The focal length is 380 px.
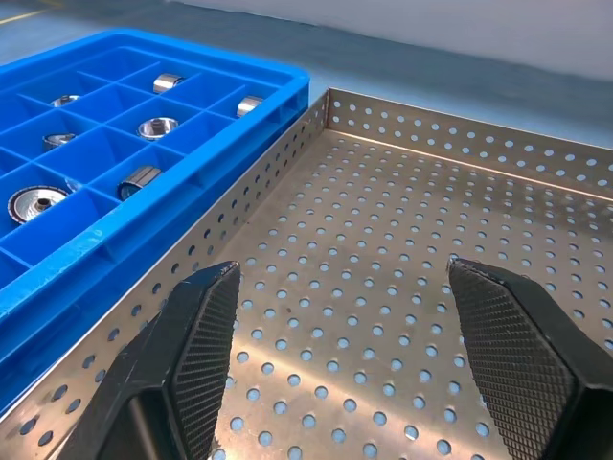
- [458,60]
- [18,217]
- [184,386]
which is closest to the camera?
[184,386]

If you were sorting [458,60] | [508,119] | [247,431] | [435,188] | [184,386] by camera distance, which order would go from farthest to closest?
[458,60], [508,119], [435,188], [247,431], [184,386]

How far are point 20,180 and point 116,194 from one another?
6.3cm

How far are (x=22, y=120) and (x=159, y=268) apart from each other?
10.69 inches

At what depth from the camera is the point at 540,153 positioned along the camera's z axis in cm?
31.2

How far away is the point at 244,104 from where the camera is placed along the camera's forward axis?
0.343 meters

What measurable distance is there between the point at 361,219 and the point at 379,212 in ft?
0.058

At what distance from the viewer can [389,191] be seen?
31.6 cm

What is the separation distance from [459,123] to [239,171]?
0.191 m

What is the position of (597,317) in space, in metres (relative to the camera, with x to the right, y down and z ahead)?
(0.184, 0.055, 0.233)

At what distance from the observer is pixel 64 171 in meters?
0.287

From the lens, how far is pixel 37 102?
343 mm

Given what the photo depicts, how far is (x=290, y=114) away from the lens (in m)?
0.330

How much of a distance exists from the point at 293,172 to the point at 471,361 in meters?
0.258

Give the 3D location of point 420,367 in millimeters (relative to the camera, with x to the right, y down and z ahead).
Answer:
(66, 76, 207)

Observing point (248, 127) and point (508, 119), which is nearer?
point (248, 127)

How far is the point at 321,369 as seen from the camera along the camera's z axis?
20.6cm

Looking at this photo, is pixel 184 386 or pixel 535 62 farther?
pixel 535 62

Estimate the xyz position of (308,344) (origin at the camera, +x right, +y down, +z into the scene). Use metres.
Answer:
(0.005, 0.066, 0.216)

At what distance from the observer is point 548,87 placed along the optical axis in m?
0.444

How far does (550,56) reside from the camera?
46.6 cm

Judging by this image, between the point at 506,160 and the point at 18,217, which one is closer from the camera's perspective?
the point at 18,217

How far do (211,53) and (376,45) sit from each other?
0.894ft
